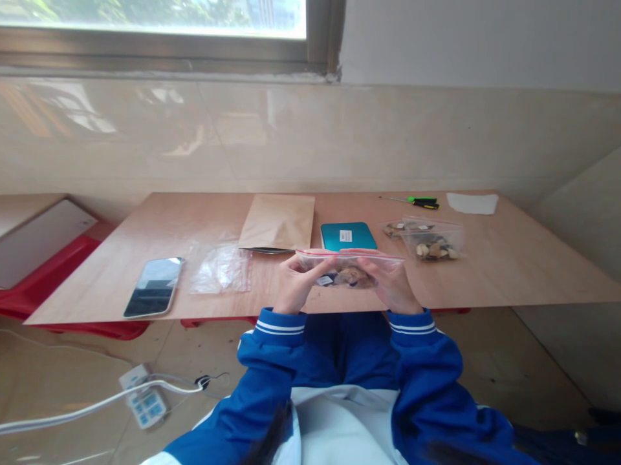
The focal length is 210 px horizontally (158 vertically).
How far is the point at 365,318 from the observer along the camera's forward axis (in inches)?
18.12

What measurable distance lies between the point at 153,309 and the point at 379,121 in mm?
740

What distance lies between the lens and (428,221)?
0.539m

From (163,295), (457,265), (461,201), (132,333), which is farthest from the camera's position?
(132,333)

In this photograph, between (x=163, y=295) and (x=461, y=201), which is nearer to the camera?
(x=163, y=295)

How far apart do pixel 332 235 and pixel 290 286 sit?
28.0 cm

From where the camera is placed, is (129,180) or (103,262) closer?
(103,262)

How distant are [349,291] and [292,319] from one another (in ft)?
0.642

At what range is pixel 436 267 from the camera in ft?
1.580

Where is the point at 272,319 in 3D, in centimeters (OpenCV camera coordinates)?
(-5.0, 15.4, 27.6)

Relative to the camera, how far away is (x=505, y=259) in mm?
496

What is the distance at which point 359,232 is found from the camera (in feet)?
1.765

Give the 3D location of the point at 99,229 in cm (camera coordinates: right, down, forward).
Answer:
(-77.5, -1.5, 80.3)

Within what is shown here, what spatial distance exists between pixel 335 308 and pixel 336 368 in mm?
179

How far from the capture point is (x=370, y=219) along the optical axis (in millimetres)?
609

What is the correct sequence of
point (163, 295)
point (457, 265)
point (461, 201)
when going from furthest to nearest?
point (461, 201) → point (457, 265) → point (163, 295)

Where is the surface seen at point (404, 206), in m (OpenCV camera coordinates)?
(0.307, -0.115, 0.660)

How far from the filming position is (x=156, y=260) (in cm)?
49.5

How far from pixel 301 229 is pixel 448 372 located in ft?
1.369

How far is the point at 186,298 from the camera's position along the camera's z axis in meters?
0.425

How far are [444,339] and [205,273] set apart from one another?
453 mm

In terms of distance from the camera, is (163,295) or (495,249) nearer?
(163,295)

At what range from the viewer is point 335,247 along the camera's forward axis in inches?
19.68
